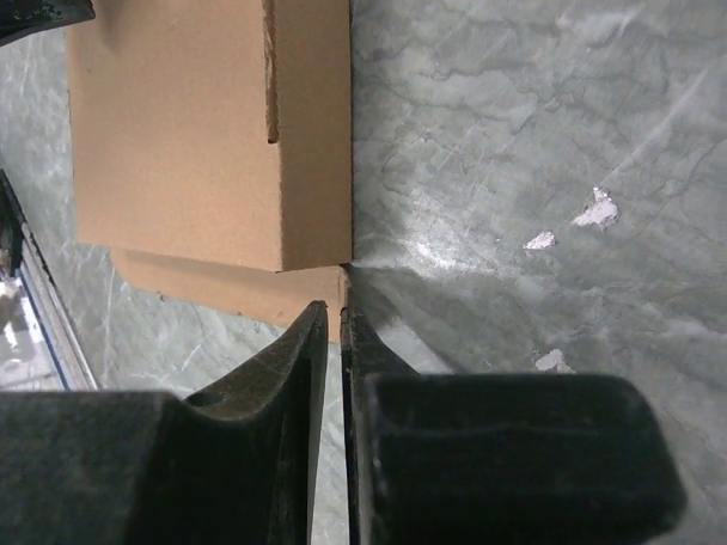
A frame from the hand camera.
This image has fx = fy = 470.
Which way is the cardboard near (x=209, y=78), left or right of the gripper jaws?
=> left
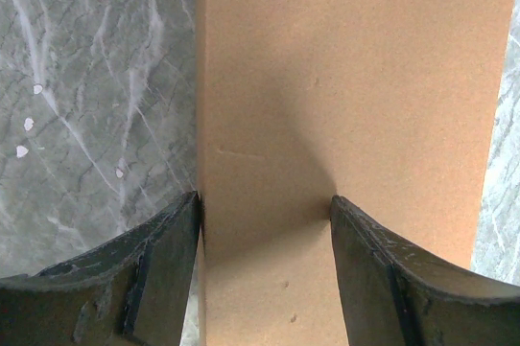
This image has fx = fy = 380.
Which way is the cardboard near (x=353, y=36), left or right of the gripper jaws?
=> right
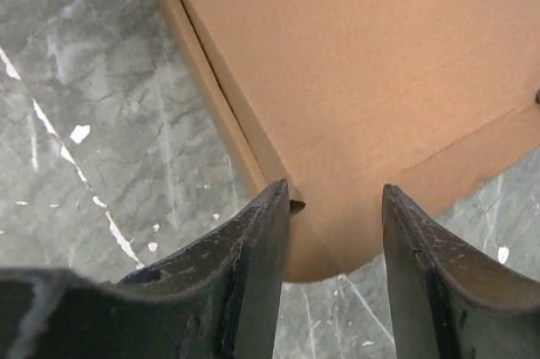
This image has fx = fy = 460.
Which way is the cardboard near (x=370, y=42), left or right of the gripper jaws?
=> right
